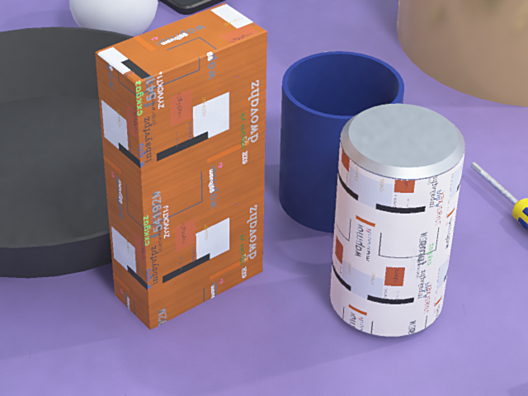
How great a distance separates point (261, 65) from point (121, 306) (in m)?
0.172

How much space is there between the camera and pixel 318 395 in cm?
67.7

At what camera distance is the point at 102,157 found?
0.834 m

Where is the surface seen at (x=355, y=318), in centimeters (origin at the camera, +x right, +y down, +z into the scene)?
(5.2, 6.8, 70.7)

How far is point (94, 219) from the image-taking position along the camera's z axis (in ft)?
2.572

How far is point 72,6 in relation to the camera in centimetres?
92.6

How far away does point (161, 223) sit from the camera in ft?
2.204

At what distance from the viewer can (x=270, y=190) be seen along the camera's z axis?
0.816 m

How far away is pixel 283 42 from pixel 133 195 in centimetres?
33.3

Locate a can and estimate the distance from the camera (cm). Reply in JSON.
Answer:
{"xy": [394, 218], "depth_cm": 65.2}

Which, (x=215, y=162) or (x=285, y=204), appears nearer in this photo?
(x=215, y=162)

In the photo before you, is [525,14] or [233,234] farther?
[525,14]

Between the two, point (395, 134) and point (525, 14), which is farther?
point (525, 14)

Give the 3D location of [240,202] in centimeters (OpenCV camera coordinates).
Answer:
(-1.3, 0.3, 70.6)

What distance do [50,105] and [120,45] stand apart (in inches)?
10.26

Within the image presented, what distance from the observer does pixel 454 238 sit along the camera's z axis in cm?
78.1

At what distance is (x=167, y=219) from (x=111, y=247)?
0.174 feet

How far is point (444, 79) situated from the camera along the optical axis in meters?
0.915
